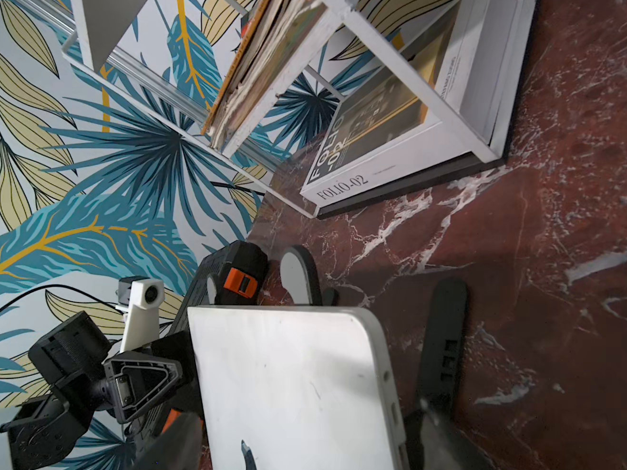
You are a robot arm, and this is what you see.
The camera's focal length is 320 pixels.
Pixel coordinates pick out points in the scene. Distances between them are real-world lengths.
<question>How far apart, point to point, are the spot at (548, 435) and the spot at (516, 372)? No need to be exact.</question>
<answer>Just about 3 cm.</answer>
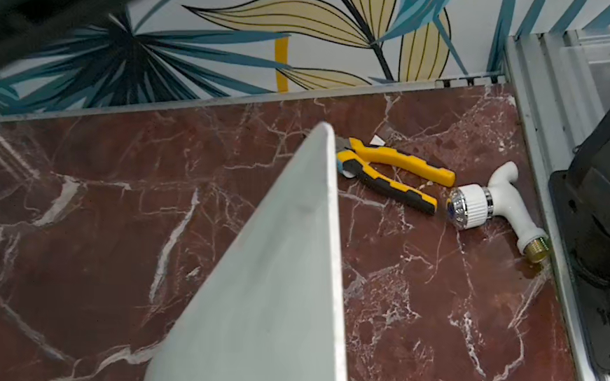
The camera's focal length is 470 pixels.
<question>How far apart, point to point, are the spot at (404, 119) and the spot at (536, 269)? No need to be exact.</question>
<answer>Just about 23 cm.</answer>
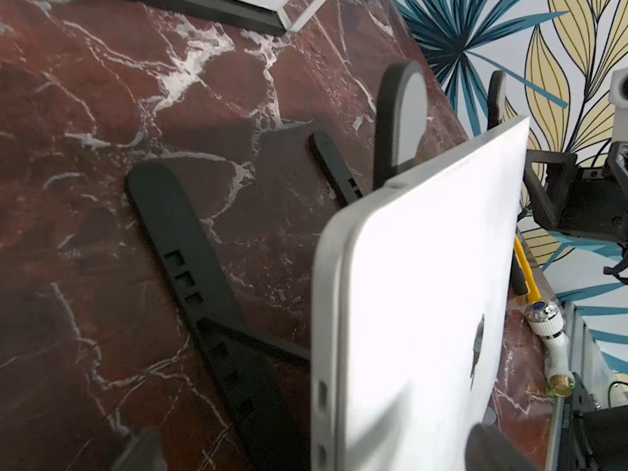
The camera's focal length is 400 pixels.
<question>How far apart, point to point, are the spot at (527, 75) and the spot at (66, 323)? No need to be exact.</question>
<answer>Just about 75 cm.</answer>
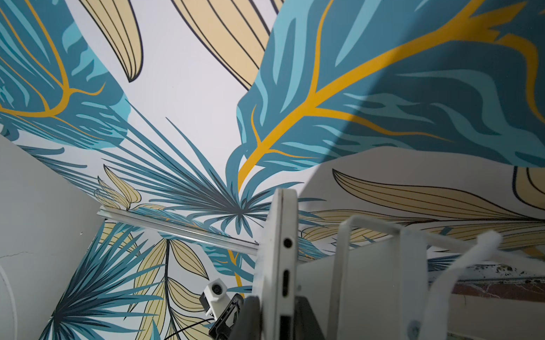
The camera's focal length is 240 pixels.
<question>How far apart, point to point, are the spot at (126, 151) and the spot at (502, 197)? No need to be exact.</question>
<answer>Just about 52 cm.</answer>
